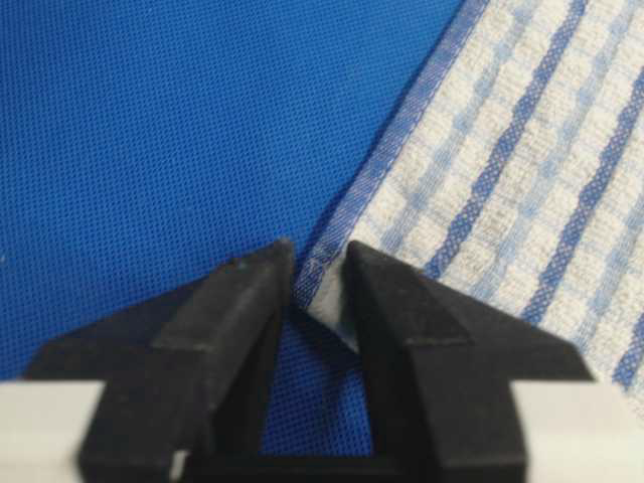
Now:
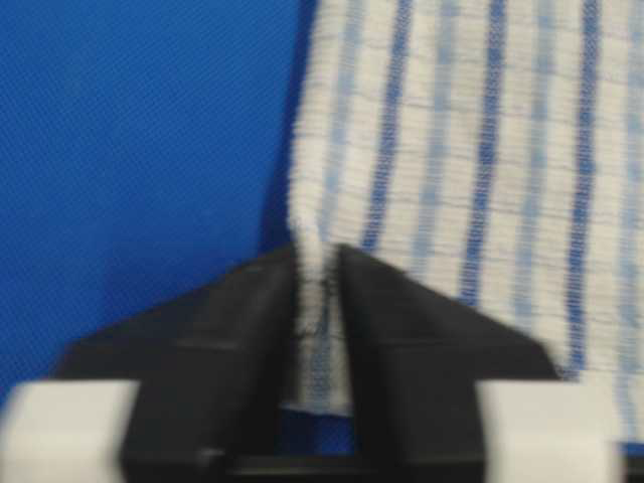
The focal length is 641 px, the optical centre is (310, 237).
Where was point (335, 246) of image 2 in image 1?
moved
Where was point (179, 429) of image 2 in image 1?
on the gripper
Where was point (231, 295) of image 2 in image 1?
on the gripper
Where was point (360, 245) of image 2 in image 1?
moved
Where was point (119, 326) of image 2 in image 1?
on the gripper
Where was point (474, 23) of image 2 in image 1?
out of view
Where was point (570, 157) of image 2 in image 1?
out of view
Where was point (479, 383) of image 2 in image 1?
on the gripper
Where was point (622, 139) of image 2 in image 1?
out of view
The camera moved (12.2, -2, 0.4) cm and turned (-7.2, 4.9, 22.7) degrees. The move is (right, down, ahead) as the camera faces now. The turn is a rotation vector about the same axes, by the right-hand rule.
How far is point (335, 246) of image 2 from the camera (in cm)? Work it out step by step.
Match in image 1: it moved, so can't triangulate
Depth ≈ 15.8 cm
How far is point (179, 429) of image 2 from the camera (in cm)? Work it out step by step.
Match in image 1: it moves with the camera, so can't triangulate
Depth ≈ 7.1 cm
